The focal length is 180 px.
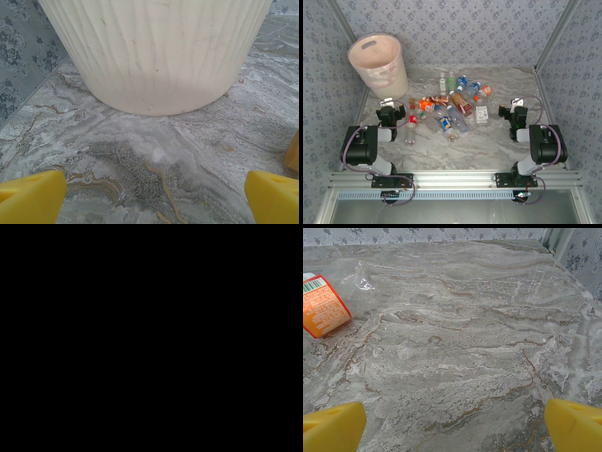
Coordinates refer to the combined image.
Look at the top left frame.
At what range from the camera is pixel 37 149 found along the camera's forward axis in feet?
0.610

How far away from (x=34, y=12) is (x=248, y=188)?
1.216 ft

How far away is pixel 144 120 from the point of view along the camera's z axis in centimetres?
20.0

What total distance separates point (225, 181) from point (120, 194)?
0.089 m

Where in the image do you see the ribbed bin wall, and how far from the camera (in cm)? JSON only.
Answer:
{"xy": [154, 51], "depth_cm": 13.2}

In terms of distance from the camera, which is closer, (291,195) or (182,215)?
(291,195)

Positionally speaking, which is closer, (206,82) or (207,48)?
(207,48)

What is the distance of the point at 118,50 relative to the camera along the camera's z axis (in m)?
0.135

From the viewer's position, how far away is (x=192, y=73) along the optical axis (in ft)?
0.506

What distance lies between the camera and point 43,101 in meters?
0.230

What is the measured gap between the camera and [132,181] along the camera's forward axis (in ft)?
0.519

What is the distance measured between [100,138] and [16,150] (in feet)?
0.284

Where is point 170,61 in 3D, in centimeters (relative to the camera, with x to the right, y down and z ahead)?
(1.4, -3.9, 14.0)

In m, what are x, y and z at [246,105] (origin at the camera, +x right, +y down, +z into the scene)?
(0.105, -0.008, 0.202)

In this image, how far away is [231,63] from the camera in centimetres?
16.9

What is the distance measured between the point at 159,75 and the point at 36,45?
0.865 feet

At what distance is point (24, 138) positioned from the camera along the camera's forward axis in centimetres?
19.6
